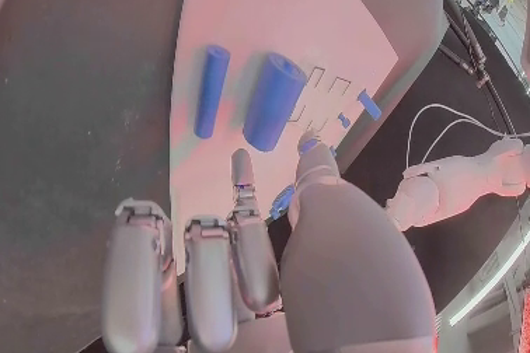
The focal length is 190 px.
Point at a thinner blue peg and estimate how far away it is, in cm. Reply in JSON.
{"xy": [212, 91], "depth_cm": 10.0}
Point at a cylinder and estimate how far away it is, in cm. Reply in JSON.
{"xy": [272, 101], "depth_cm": 13.0}
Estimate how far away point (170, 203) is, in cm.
17.1
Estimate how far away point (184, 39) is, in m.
0.08
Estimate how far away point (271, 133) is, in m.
0.15
